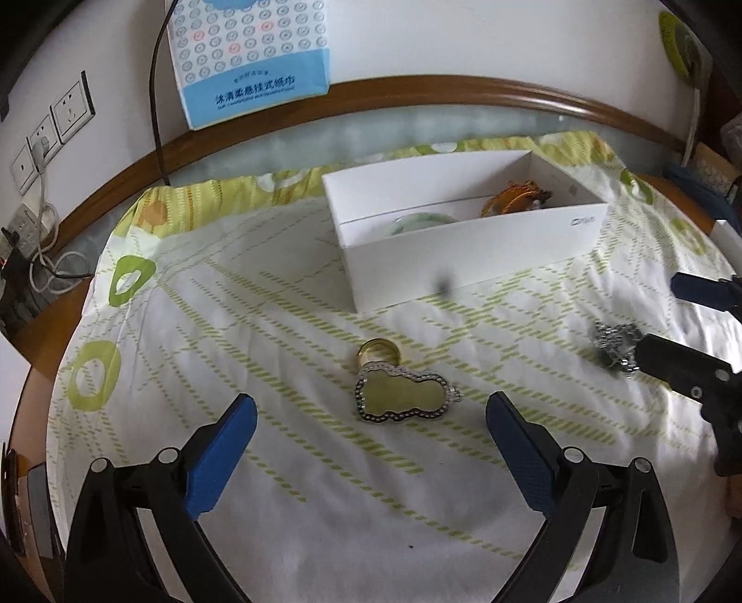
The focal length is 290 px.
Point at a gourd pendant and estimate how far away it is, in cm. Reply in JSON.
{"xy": [401, 398], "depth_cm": 12.0}
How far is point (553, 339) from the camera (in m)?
0.129
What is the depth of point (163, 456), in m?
0.062
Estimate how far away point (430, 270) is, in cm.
14.5
